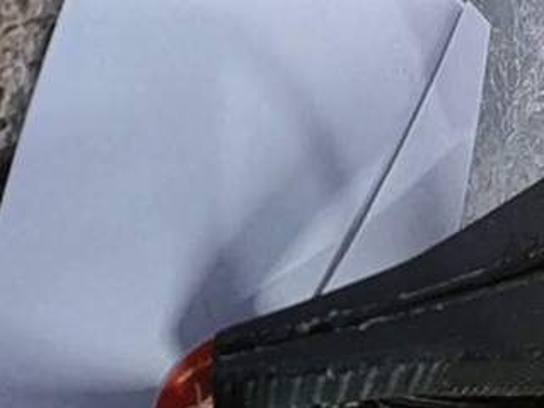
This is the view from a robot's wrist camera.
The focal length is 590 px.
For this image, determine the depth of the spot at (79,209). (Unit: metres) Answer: 0.082 metres
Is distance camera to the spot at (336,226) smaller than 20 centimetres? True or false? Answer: true
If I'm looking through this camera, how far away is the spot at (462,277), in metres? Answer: 0.084 metres
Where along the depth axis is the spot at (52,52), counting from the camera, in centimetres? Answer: 7.7 centimetres
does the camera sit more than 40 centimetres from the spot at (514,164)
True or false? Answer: false
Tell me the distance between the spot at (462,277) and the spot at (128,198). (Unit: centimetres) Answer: 5.1 centimetres
